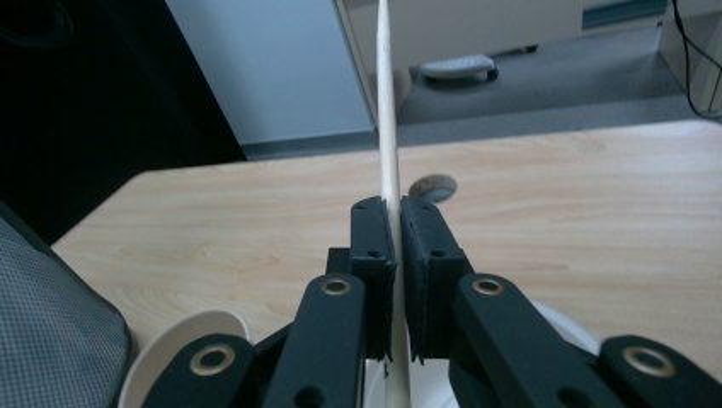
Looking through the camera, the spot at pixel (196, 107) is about 155.6 centimetres away.
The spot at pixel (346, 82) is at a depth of 158.3 centimetres.
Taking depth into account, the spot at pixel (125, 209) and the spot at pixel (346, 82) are 117.7 centimetres apart.
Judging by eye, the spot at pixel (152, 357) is 21.4 centimetres from the camera.
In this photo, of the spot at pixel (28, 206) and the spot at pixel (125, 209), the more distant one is the spot at pixel (28, 206).
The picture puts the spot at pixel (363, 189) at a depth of 42.0 centimetres.
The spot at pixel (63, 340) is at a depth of 25.2 centimetres.
